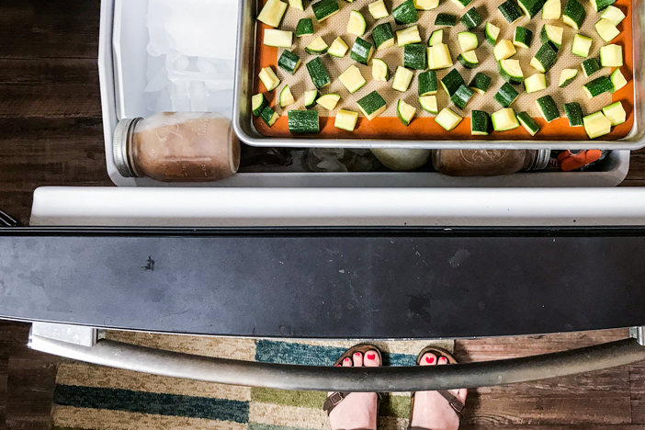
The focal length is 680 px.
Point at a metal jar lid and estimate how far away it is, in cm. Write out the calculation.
Position in the image: (124, 147)
Opposite edges: (124, 118), (124, 176)
Size in pixels = 176 − 118 = 58 px
Physical size ≈ 6.8 cm
Depth = focal length × physical size / size in pixels = 680 × 6.8 / 58 = 79.7 cm
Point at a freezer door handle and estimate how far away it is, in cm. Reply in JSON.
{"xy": [368, 378], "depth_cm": 64.7}
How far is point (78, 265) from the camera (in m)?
0.600
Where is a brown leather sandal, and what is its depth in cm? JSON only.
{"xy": [340, 397], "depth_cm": 127.1}
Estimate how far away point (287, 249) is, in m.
0.594
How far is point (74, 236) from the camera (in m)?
0.602
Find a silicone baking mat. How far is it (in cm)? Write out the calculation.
Position in the image: (427, 27)
Opposite edges: (256, 54), (631, 49)
Size in pixels = √((631 − 256)² + (54 − 49)²) = 375 px
Physical size ≈ 42.7 cm
Depth = focal length × physical size / size in pixels = 680 × 42.7 / 375 = 77.4 cm
